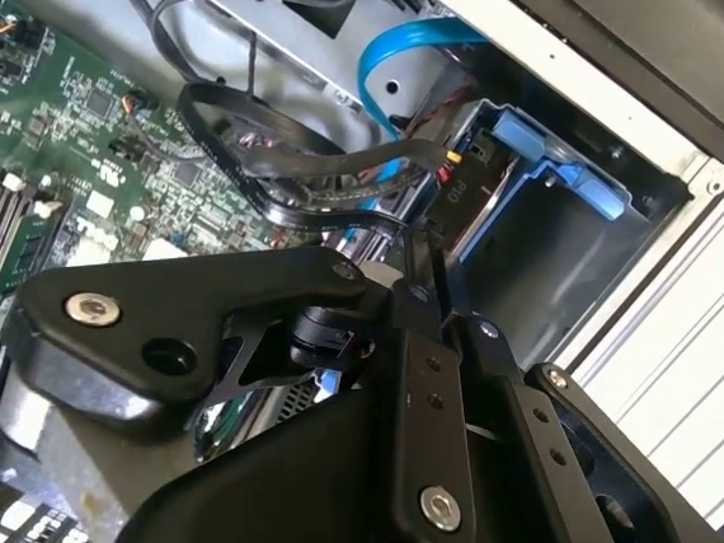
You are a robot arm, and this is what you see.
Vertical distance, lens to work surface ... 0.312 m
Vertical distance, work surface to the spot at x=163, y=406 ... 0.253 m
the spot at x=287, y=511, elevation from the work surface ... 0.260 m
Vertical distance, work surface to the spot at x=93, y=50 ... 0.000 m
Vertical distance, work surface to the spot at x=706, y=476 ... 0.000 m
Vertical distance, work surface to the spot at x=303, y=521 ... 0.260 m
